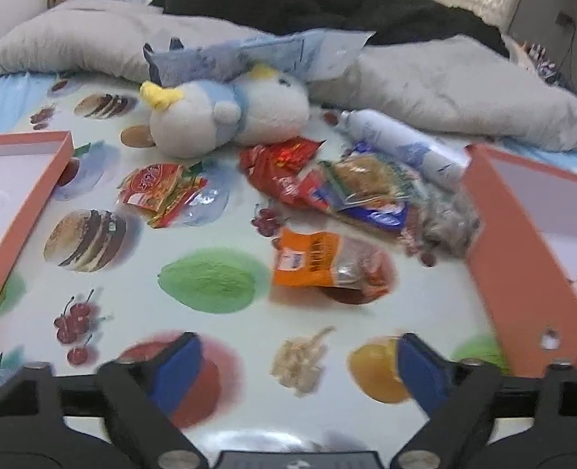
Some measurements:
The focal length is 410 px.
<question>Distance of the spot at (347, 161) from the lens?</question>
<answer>21.5 in.</answer>
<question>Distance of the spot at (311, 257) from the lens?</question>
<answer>16.0 in.</answer>
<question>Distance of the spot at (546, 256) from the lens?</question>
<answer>12.9 in.</answer>
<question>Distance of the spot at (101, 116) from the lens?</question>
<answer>22.8 in.</answer>
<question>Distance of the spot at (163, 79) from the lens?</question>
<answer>21.3 in.</answer>
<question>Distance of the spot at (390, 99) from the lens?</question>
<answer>27.1 in.</answer>
